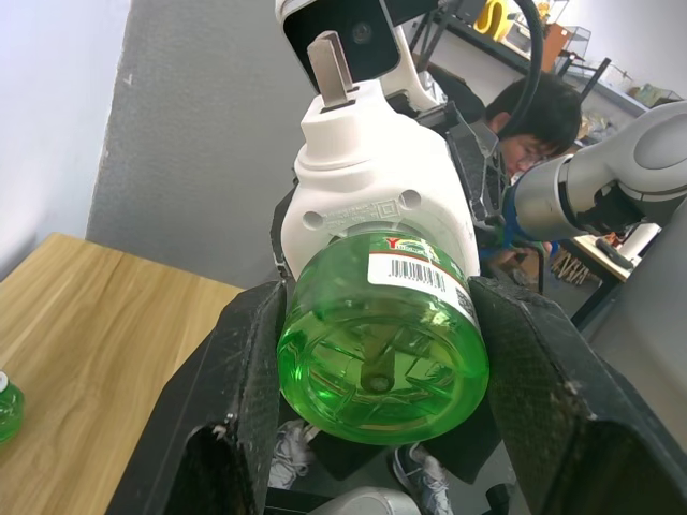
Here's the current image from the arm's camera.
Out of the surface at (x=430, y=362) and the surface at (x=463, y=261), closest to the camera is the surface at (x=430, y=362).
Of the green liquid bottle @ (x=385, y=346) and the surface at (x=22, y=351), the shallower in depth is the green liquid bottle @ (x=385, y=346).
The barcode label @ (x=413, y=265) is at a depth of 0.09 m.
